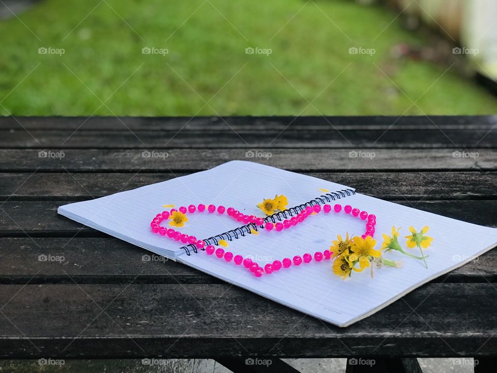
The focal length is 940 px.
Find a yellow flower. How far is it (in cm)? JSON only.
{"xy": [363, 250], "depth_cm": 81.8}
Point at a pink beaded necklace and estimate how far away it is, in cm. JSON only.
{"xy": [259, 224], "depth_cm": 91.6}
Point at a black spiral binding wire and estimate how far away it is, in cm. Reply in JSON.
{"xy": [273, 218], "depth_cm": 92.5}
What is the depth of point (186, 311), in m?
0.781
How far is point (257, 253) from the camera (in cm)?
86.3
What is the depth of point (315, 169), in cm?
110.3
